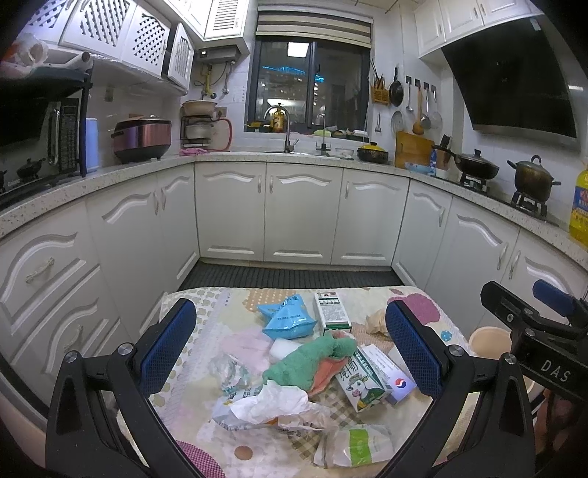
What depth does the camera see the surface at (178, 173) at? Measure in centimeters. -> Approximately 106 cm.
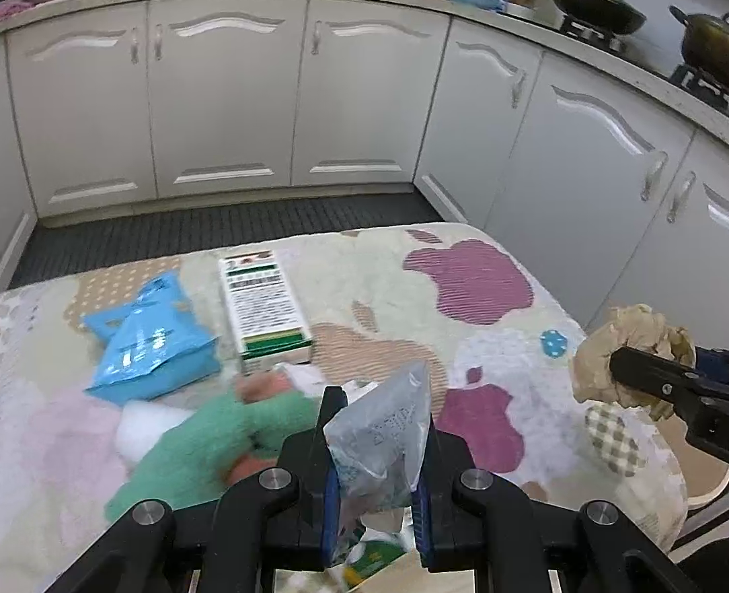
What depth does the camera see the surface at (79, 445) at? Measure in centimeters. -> Approximately 21 cm.
